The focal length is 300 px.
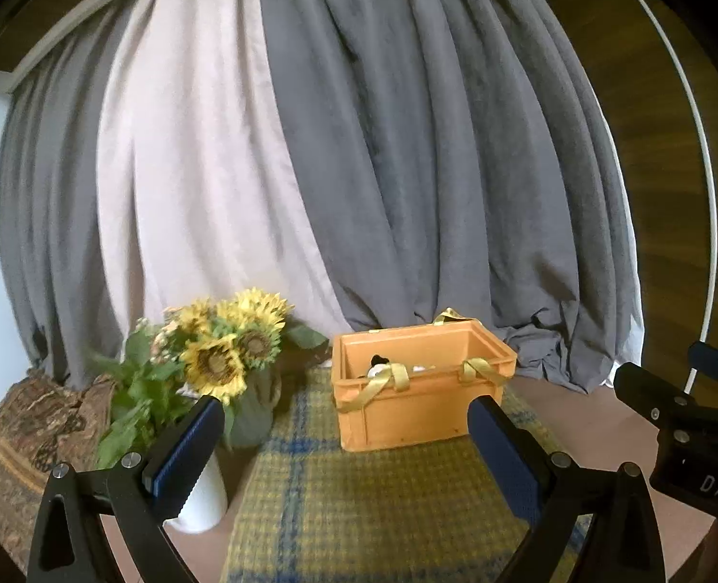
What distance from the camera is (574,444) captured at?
1.154 ft

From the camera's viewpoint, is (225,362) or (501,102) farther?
(501,102)

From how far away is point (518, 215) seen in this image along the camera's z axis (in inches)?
20.26

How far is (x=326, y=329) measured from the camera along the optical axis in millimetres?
617

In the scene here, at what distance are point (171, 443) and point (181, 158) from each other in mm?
577

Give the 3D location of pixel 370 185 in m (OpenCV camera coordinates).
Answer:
(0.020, -0.186, 0.495)

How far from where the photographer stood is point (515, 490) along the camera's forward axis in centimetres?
6.2

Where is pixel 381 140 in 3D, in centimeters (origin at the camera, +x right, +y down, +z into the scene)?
(4.3, -27.4, 48.8)

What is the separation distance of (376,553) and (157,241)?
628 millimetres

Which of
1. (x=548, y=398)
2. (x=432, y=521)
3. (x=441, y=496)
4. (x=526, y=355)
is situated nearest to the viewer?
(x=432, y=521)

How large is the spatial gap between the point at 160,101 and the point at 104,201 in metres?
0.248

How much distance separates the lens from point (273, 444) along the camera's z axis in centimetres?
44.9

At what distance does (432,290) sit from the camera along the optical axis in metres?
0.591

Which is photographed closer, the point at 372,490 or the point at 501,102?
the point at 372,490

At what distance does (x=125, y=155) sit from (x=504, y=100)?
78.7cm

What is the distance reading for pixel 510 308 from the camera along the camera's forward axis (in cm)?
62.6

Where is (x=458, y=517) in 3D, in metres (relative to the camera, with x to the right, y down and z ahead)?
(0.131, 0.282, 0.278)

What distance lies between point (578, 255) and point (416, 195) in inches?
14.03

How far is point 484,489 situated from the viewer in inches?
12.42

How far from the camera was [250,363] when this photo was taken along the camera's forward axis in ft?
1.191

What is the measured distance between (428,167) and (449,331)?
32.4 centimetres

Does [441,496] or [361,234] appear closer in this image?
[441,496]

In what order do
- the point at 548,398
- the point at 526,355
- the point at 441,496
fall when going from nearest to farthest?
1. the point at 441,496
2. the point at 548,398
3. the point at 526,355
